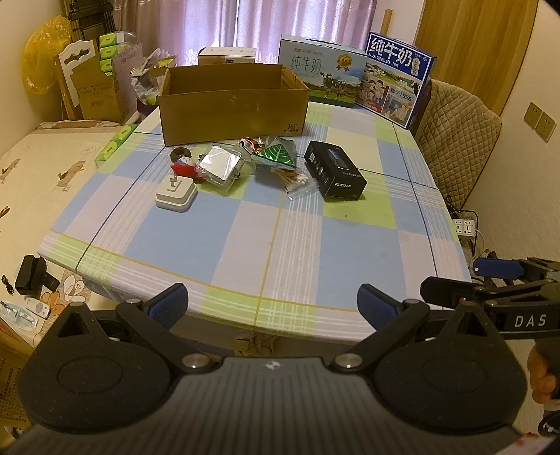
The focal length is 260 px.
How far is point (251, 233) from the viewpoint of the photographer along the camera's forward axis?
15.83 inches

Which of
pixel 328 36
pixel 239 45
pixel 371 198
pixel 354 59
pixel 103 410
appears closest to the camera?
pixel 103 410

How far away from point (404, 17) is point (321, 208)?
2.985ft

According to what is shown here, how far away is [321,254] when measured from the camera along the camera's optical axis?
389 mm

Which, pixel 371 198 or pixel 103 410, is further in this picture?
pixel 371 198

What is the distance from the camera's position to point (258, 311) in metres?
0.319

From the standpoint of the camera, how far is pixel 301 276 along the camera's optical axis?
360 millimetres

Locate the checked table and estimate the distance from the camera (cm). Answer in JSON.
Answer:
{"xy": [273, 237], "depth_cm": 40.1}

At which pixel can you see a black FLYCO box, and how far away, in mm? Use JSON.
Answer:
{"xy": [334, 171], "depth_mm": 447}

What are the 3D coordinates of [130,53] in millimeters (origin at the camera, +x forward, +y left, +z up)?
(1024, 768, 909)

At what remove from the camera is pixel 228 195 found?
0.451 m

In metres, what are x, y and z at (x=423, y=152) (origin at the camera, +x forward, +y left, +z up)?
(0.843, -0.567, 0.266)

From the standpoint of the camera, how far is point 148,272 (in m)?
0.332

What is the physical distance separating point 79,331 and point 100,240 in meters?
0.349

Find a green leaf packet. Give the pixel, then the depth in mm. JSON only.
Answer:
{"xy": [275, 155], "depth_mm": 454}

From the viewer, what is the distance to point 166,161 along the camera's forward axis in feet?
1.640

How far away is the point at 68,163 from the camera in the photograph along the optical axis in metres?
0.866

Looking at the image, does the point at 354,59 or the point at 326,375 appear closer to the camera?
the point at 326,375

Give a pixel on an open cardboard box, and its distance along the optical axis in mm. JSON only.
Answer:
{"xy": [232, 112], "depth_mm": 516}

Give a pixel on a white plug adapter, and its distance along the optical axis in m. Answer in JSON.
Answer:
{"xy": [175, 194], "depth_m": 0.400}

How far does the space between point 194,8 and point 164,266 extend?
173.4cm

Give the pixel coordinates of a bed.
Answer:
[38, 168]

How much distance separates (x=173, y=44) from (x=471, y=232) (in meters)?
2.036
